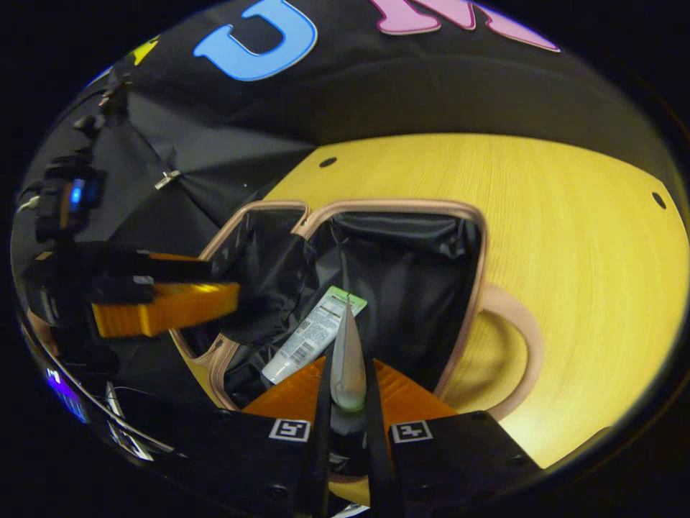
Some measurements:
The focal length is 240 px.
Any suitcase in view?

yep

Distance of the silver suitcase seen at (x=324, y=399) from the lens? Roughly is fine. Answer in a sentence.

I can't find the silver suitcase in this picture.

